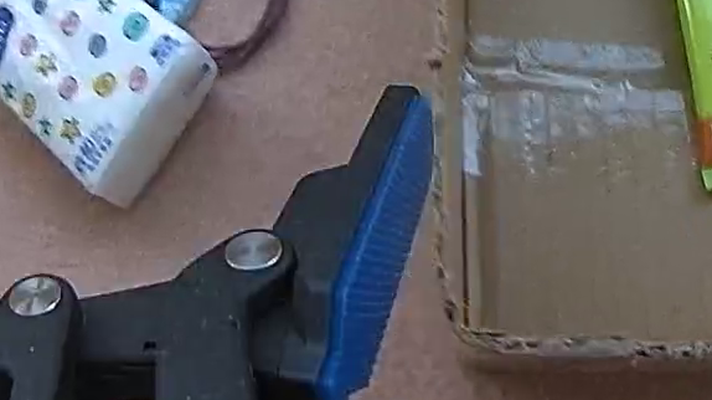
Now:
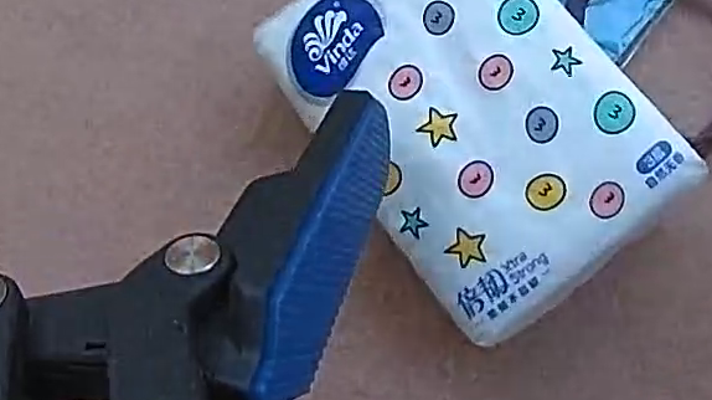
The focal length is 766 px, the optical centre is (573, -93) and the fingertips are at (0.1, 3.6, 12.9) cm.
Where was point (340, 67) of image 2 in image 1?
out of view
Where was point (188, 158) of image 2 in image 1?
out of view
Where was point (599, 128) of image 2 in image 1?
[127, 37]
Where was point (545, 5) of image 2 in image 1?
out of view
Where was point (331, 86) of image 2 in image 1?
out of view
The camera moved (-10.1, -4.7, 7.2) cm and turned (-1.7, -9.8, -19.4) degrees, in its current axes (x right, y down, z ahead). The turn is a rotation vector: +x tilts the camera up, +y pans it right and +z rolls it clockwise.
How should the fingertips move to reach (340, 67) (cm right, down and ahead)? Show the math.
Same point in image 1: out of view, so can't triangulate
Depth ≈ 13.6 cm
Right of the camera ≈ -4.3 cm
Down from the camera ≈ 3.0 cm
From the fingertips = (right, down, depth) − fingertips = (-4.3, 3.0, 13.6) − (0.1, 3.6, 12.9) = (-4.4, -0.6, 0.7) cm
Between the fingers? maybe
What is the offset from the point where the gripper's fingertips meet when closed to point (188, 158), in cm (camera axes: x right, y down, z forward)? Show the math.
Same point in image 1: out of view, so can't triangulate
Depth ≈ 14.3 cm
Right of the camera ≈ -8.2 cm
Down from the camera ≈ 5.4 cm
From the fingertips = (right, down, depth) − fingertips = (-8.2, 5.4, 14.3) − (0.1, 3.6, 12.9) = (-8.3, 1.8, 1.4) cm
Between the fingers? no
